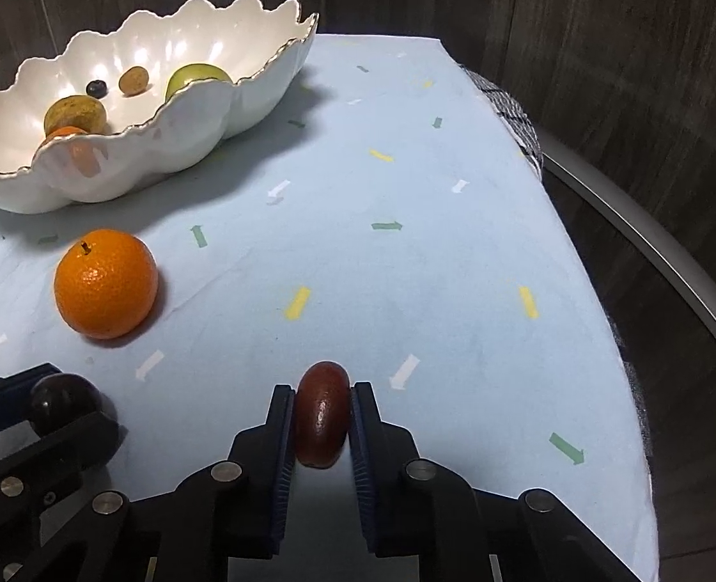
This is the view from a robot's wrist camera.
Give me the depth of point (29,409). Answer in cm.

Looks like 9.1 cm.

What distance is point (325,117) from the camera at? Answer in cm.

It's about 24.7 cm away.

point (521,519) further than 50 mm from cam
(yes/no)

Yes

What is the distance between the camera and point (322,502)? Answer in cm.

Estimated at 10.7 cm.

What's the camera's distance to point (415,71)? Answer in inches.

Estimated at 11.7 in.

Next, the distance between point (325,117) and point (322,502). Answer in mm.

~229 mm

